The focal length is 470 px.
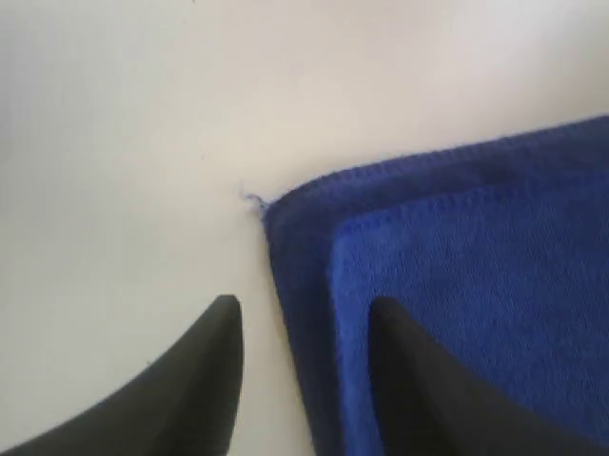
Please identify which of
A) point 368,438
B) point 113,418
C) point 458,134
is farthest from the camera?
point 458,134

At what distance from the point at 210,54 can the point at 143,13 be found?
0.04 m

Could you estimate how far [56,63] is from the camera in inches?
8.10

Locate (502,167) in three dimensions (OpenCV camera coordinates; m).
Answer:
(0.087, -0.018, 0.206)

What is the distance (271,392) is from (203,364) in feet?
0.32

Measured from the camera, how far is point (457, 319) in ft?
0.60

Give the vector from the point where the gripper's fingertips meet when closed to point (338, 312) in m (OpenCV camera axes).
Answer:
(0.014, 0.007, 0.057)

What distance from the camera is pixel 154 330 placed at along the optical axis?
0.17 m

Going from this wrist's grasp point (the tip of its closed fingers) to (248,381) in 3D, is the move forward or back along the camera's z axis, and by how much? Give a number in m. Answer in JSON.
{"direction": "forward", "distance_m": 0.051}

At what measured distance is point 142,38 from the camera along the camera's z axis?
0.701 ft

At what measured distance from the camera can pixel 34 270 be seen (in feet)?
0.58

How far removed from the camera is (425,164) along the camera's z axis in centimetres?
20.6

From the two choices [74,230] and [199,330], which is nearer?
[199,330]

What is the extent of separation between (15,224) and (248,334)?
10.0 centimetres

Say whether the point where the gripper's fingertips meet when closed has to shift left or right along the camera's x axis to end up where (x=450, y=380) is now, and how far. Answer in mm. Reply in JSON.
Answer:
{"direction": "right", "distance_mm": 26}

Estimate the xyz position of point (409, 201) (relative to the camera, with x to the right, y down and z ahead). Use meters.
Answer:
(0.044, -0.003, 0.194)

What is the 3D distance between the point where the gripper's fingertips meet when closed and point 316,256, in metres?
0.06

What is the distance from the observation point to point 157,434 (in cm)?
6.1

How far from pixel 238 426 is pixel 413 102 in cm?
15.4

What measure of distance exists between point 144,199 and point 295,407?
0.10 metres

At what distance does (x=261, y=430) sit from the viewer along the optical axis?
0.17 m

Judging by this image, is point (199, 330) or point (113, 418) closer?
point (113, 418)

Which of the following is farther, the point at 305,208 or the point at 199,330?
the point at 305,208

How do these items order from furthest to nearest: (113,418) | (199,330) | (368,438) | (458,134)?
1. (458,134)
2. (368,438)
3. (199,330)
4. (113,418)

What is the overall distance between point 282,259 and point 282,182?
33 mm

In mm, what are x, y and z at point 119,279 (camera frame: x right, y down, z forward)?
(-70, 27, 179)

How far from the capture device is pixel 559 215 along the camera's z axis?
0.659 feet
